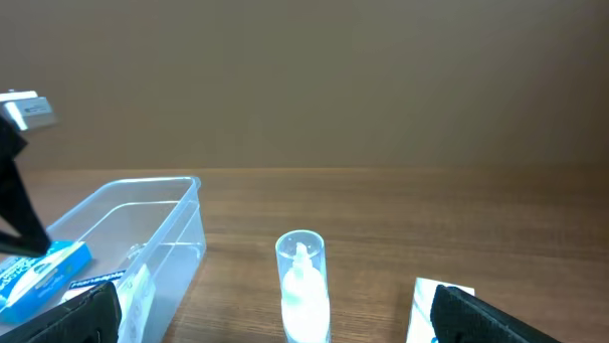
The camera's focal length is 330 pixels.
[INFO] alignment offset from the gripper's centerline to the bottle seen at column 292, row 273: 0.5 cm right; 6.0 cm down
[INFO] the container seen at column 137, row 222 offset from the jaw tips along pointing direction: 29.5 cm
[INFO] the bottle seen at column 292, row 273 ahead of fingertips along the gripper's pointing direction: 8.2 cm
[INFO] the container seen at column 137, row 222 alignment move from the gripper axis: 19.7 cm left; 15.9 cm down
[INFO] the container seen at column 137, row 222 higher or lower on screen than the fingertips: higher
